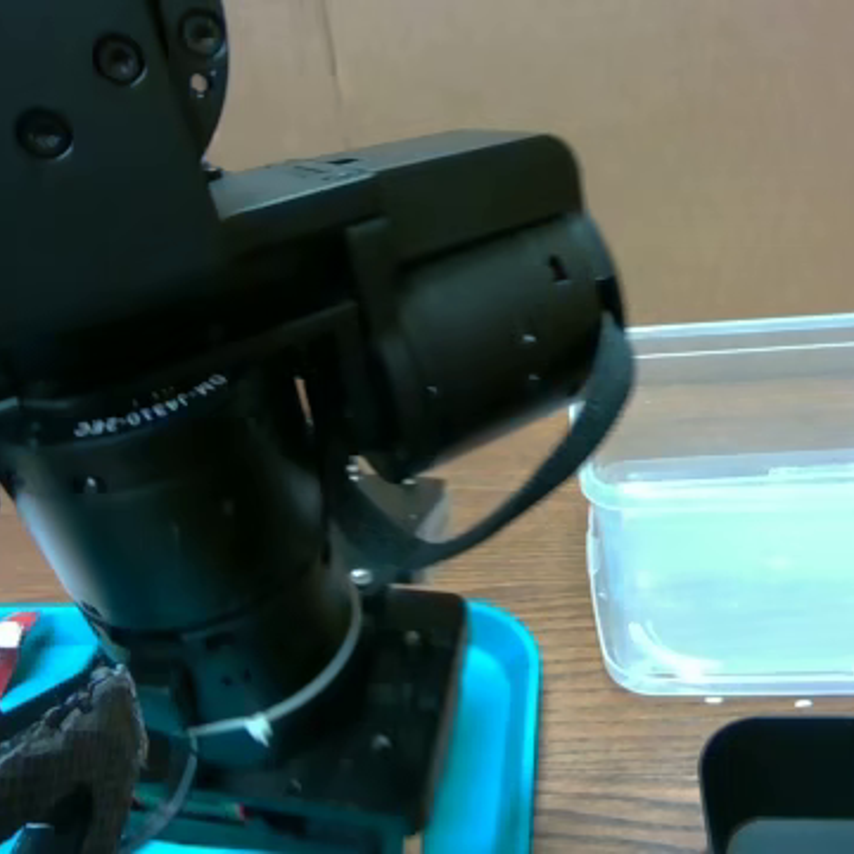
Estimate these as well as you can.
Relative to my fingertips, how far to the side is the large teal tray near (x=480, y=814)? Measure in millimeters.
9 millimetres left

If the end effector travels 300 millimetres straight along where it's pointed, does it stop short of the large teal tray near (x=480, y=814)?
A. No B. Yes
A

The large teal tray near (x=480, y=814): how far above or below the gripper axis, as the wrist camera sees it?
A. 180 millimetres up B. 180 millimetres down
B

